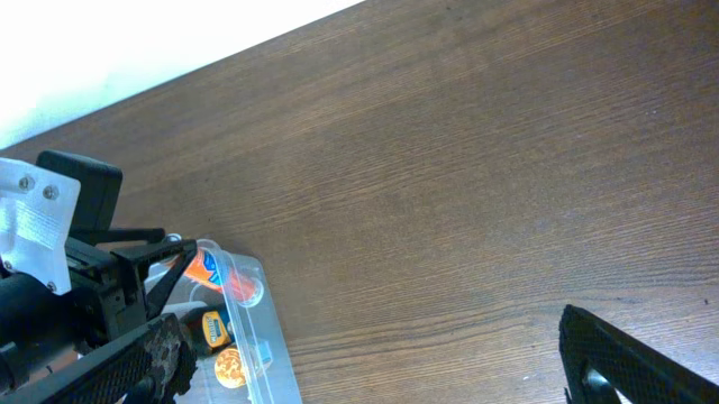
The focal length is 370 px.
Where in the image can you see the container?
[267, 358]

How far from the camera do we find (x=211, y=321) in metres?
0.37

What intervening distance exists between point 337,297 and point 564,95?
0.33 meters

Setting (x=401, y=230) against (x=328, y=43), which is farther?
(x=328, y=43)

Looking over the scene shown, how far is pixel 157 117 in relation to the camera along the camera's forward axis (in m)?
0.51

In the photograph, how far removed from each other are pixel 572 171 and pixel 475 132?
0.341ft

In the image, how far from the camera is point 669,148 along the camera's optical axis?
1.152ft

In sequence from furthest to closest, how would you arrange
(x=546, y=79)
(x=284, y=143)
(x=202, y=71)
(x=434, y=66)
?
(x=202, y=71), (x=284, y=143), (x=434, y=66), (x=546, y=79)

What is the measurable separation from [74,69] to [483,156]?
0.52 m

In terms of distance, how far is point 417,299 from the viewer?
0.38 m

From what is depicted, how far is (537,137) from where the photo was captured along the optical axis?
0.38 meters

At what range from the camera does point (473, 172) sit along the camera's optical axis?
1.287ft

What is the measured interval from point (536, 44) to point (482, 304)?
290mm

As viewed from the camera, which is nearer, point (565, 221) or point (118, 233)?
point (118, 233)

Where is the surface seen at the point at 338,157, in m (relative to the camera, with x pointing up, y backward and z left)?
(0.051, -0.433, 0.021)

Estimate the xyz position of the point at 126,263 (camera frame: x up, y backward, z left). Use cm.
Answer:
(-4.0, -23.1, 14.7)

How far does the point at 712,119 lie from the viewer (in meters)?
0.35

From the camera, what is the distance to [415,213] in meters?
0.40
